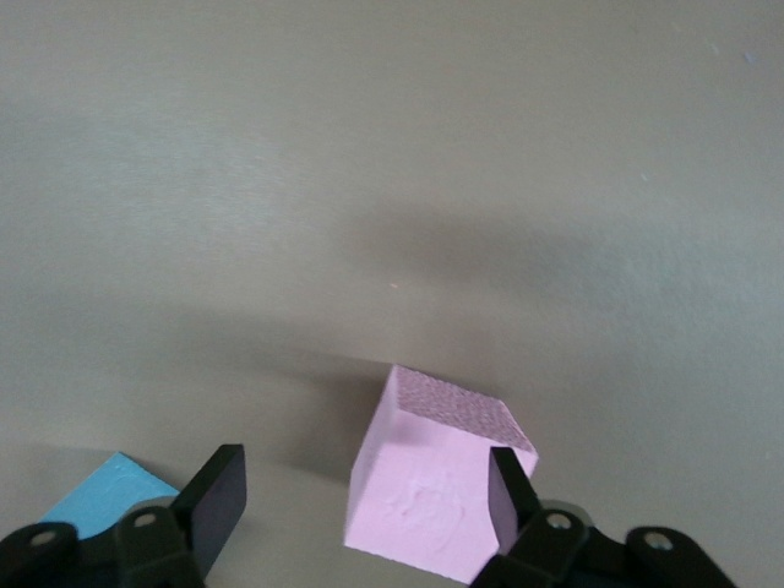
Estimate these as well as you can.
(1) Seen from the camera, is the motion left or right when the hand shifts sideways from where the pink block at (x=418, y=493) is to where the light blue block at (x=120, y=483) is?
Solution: left
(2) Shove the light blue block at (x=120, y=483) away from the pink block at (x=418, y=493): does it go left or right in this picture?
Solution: left
